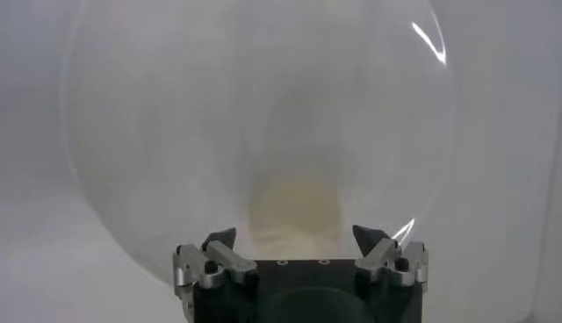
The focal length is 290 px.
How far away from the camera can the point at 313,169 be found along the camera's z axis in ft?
0.828

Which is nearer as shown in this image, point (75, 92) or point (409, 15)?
point (75, 92)

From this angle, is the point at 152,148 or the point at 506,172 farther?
the point at 506,172

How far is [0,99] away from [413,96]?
0.315 m

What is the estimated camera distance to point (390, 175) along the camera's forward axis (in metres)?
0.274

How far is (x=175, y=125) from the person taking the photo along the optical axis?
0.218 metres

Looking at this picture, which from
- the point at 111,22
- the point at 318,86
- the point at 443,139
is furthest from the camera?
the point at 443,139

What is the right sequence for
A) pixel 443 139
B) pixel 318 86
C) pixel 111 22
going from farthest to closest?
pixel 443 139, pixel 318 86, pixel 111 22

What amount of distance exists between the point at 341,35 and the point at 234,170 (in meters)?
0.142

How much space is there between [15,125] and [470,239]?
417mm

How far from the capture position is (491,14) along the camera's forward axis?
280mm

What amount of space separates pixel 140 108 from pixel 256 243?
141 mm

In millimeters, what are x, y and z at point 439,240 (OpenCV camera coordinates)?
(163, 80, 303)

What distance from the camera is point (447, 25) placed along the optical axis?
26.9 cm

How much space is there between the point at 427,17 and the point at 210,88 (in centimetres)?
20.3

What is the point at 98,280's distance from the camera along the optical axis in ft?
0.727

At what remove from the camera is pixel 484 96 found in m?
0.292

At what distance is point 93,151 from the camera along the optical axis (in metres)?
0.203

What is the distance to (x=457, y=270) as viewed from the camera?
0.316m

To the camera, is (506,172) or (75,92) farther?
(506,172)

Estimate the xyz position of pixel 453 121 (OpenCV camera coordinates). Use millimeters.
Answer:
(165, -42, 283)

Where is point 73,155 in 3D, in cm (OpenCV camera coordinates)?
(-15.0, -0.6, 20.5)

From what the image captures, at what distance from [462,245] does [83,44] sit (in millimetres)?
388
